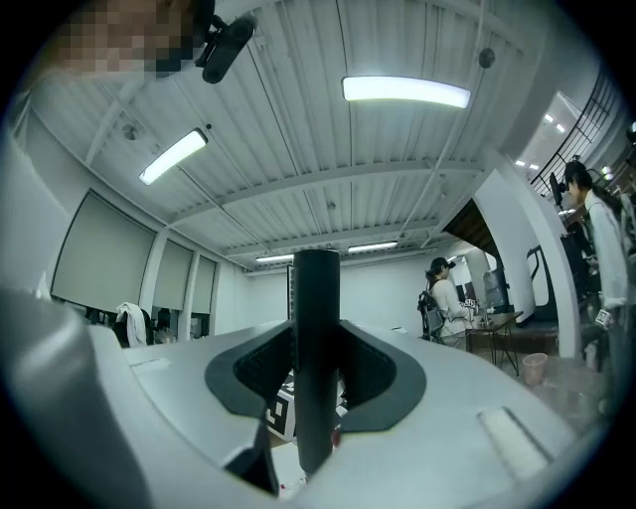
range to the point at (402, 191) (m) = 2.265
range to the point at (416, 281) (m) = 3.954
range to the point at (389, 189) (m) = 2.234
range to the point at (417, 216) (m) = 2.974
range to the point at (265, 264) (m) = 4.909
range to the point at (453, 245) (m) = 3.900
